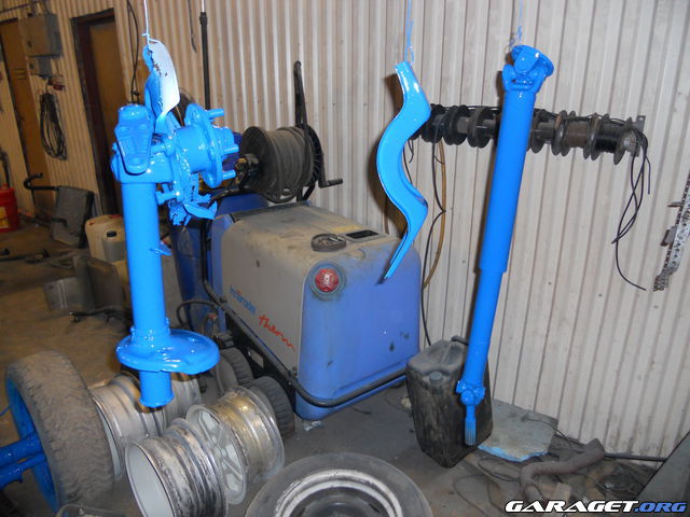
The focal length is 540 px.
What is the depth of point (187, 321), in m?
2.54
